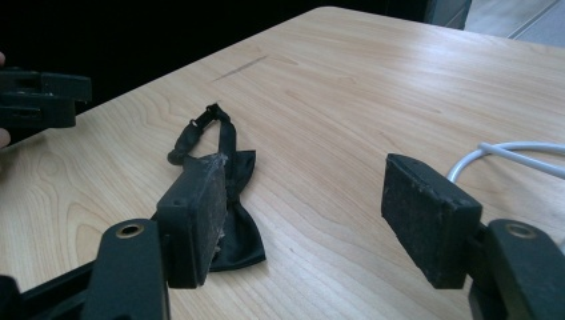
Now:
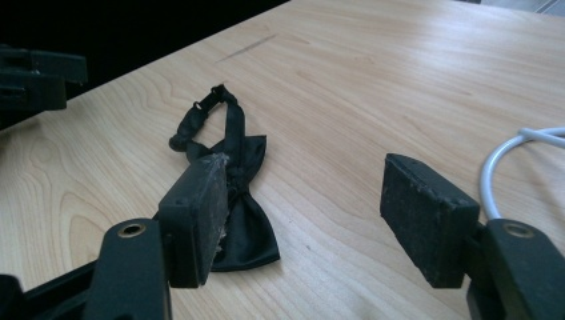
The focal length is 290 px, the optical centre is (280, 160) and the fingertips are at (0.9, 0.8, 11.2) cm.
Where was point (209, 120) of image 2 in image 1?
[204, 136]
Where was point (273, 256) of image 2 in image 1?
[259, 257]
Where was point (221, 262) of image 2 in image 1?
[214, 262]
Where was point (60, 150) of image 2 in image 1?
[66, 163]
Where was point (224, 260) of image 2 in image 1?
[216, 261]
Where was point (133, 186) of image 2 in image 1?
[134, 196]
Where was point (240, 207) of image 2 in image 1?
[231, 214]
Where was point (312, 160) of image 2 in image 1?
[296, 172]
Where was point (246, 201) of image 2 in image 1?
[236, 209]
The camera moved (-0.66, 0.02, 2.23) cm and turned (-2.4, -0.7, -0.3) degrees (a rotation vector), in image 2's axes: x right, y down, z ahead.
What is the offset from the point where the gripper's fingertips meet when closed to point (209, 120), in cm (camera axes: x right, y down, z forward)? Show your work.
Same point in image 1: (204, 136)
Lens distortion: small
Corrected for the turn = (204, 136) rotated by (2.4, 0.7, 0.3) degrees = (208, 123)
Disparity in y = 123 - 120 = 3 px, too small to triangulate
Depth ~ 25.1 cm
Right of the camera = (x - centre x) * depth / focal length = (209 - 280) * 25.1 / 290 = -6.1 cm
Down from the camera = (y - centre y) * depth / focal length = (120 - 160) * 25.1 / 290 = -3.5 cm
Offset = (right, down, depth) - fingertips = (-6.1, -3.5, 25.1) - (0.9, 0.8, 11.2) = (-7.0, -4.3, 13.9) cm
Between the fingers? no
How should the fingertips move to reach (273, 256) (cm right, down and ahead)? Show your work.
Same point in image 1: (259, 257)
Lens distortion: small
Corrected for the turn = (259, 257) rotated by (2.4, 0.7, 0.3) degrees = (262, 243)
Disparity in y = 243 - 256 = -13 px
Pixels from centre = 243 - 160 = 83 px
Depth = (focal length * move down - pixels from centre * move ahead) / disparity = (290 * 0.02 - 83 * 2.23) / (-13) = (5.8 - 185.09) / (-13) = -179.29 / (-13) = 13.8 cm
Right of the camera = (x - centre x) * depth / focal length = (273 - 280) * 13.8 / 290 = -0.3 cm
Down from the camera = (y - centre y) * depth / focal length = (256 - 160) * 13.8 / 290 = 4.6 cm
Offset = (right, down, depth) - fingertips = (-0.3, 4.6, 13.8) - (0.9, 0.8, 11.2) = (-1.2, 3.8, 2.6) cm
Between the fingers? no
